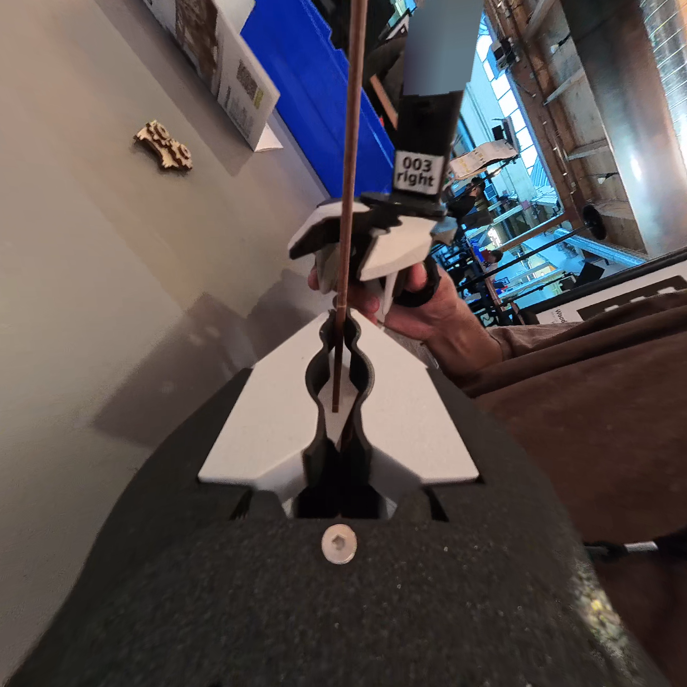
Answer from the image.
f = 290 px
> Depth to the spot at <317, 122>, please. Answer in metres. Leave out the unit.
0.415
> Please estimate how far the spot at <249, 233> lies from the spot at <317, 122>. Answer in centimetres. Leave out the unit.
28.1
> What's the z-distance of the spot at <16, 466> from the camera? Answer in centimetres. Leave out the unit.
9.5
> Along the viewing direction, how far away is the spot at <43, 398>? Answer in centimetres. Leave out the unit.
10.7
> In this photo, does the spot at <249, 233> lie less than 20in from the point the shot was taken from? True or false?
true
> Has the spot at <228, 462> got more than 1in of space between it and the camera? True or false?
true
